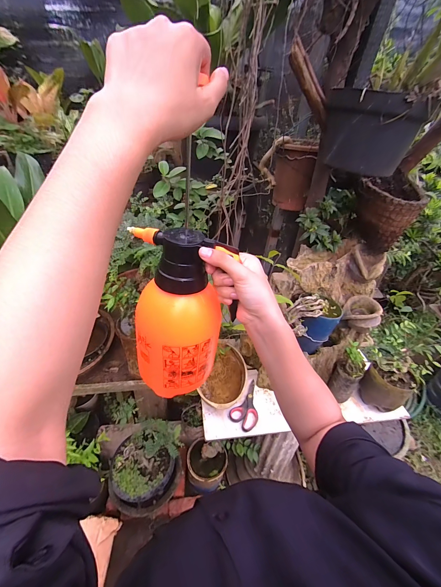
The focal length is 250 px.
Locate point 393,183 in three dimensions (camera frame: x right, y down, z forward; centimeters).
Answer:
(45.2, -28.7, 64.8)

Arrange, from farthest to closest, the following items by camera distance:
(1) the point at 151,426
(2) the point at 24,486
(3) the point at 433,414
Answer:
(3) the point at 433,414 > (1) the point at 151,426 > (2) the point at 24,486

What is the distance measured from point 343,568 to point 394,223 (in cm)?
65.0

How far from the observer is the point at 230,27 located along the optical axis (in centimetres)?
83.1

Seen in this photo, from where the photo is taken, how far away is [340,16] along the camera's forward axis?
44.0 centimetres

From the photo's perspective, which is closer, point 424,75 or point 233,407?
point 424,75

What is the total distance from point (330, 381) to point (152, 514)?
893 mm

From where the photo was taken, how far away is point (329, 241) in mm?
697

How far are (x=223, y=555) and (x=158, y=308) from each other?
0.831 ft

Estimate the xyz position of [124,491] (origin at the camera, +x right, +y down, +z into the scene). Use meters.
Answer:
(-0.356, 0.738, 0.971)

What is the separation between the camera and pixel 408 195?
2.085ft

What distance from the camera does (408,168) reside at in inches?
24.76

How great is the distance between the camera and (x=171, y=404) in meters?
1.384

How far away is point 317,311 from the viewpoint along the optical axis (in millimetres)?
632

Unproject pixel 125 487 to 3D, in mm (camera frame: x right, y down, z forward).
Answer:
(-358, 732, 980)

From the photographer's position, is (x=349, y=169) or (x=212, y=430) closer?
(x=349, y=169)

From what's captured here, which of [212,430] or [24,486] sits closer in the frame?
[24,486]

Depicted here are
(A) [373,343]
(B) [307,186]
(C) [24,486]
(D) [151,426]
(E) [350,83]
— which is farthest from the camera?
(A) [373,343]

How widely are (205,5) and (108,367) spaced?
126.6 centimetres

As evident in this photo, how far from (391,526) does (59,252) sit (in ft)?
1.040

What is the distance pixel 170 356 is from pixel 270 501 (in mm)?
197

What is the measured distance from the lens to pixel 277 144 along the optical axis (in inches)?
27.50

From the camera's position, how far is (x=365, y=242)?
69.1cm
